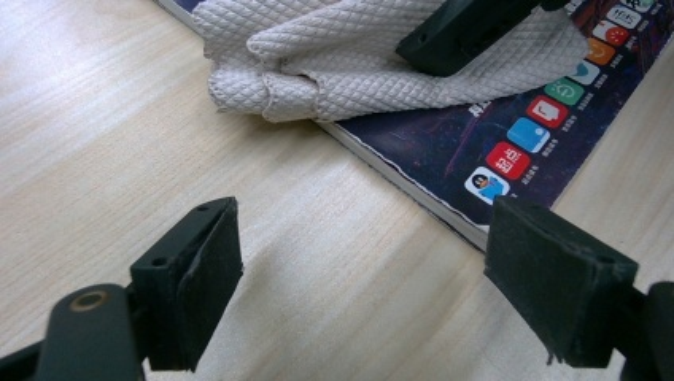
Q1. What distance is there between the cloth located at (342,54) and the surface at (488,292) in centimetres? Just the number.
A1. 9

Q2. Does the surface at (65,42) lie farther from the camera than the magazine located at (477,143)?
A2. yep

Q3. Depth of the cloth located at (342,54) from the viewer in centimetres? Just the number.
A3. 12

